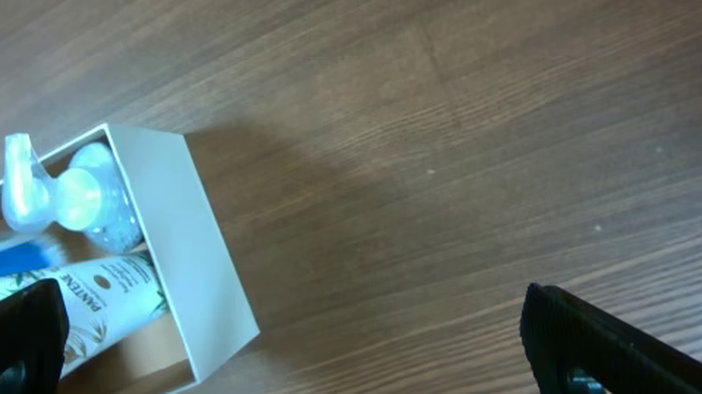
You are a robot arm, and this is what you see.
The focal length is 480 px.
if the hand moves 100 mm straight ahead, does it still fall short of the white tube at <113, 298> Yes
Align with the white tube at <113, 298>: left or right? left
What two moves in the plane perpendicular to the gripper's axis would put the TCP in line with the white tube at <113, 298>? Left: 128 mm / down: 159 mm
